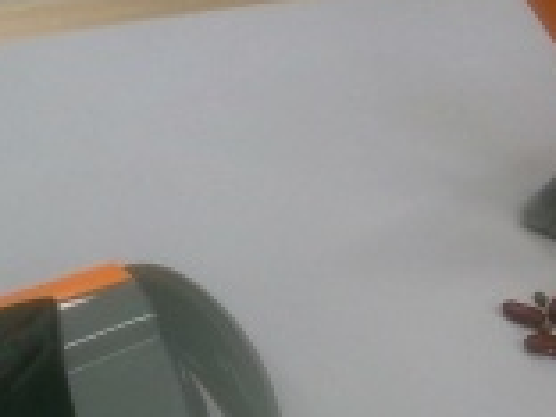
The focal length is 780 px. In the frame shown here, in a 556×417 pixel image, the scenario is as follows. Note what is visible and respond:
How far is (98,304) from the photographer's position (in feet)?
0.815

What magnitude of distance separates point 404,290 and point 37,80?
207mm

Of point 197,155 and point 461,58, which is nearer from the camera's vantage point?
point 197,155

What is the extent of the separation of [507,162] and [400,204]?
0.248 ft

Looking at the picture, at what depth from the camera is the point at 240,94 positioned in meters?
0.393

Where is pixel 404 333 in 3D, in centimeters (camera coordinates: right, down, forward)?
(4.4, 4.3, 26.2)

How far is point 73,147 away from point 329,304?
0.135m

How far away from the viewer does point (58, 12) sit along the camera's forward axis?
494mm

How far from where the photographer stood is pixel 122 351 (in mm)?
237

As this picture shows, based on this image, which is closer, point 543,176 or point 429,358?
point 429,358

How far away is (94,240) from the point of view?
285mm

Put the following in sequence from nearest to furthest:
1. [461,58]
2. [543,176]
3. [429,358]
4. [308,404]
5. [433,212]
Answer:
[308,404]
[429,358]
[433,212]
[543,176]
[461,58]

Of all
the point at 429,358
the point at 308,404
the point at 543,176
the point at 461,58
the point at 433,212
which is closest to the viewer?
the point at 308,404

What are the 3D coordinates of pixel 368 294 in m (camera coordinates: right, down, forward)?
(0.033, 0.031, 0.277)

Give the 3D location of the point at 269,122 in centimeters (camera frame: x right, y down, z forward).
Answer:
(-0.3, -4.0, 37.2)

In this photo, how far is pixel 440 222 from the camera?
0.319 meters

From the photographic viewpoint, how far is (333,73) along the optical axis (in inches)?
16.85

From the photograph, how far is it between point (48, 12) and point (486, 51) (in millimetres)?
269

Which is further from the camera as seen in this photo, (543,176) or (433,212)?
(543,176)

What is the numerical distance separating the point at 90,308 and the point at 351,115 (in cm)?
18.8

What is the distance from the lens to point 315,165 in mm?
345

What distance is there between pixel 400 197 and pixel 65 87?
0.547ft

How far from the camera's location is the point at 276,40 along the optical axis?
45.4 cm
